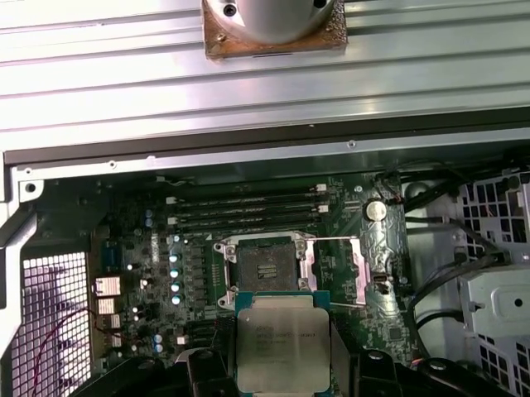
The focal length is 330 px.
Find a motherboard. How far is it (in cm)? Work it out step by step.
Location: (186, 246)
Edge pixels: (100, 272), (409, 268)
Span in pixels = √((409 - 100)² + (272 - 268)²) = 309 px
Physical span ≈ 30.2 cm
Distance from the camera = focal length × physical span / span in pixels = 330 × 30.2 / 309 = 32.3 cm
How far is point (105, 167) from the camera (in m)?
0.188
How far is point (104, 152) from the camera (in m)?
0.188
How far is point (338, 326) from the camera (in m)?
0.141
